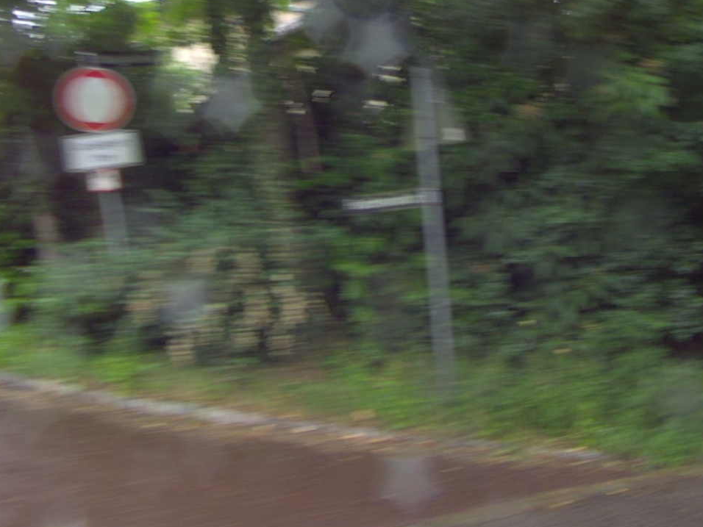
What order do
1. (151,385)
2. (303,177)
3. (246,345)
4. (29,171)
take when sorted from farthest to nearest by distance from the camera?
(29,171) > (303,177) > (246,345) > (151,385)

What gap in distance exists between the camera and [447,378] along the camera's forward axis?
6.24 m

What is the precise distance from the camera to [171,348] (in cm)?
628

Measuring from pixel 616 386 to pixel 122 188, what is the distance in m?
5.66

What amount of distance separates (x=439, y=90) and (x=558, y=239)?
1.73 meters

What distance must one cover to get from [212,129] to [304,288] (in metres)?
2.00

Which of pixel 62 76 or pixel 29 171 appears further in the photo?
pixel 29 171

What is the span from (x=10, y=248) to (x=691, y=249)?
23.9 ft

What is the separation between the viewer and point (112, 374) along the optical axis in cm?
637

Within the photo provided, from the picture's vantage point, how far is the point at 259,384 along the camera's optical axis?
6.16m

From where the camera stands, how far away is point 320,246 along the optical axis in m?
6.77

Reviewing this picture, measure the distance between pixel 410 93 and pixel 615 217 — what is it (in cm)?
239

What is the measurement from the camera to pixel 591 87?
246 inches

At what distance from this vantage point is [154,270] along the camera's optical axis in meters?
6.10

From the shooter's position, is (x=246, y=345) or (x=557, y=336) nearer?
(x=246, y=345)

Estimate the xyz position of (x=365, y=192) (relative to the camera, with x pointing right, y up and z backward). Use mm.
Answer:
(110, 630, -6812)

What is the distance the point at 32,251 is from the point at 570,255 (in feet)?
20.5

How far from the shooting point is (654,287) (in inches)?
285

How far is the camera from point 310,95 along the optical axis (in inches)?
291

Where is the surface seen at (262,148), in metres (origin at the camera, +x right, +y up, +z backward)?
(-0.82, 1.00, -6.49)

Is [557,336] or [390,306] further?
[390,306]

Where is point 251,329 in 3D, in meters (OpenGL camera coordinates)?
(-0.93, -0.60, -6.69)

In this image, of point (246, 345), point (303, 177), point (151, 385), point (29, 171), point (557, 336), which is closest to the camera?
point (151, 385)
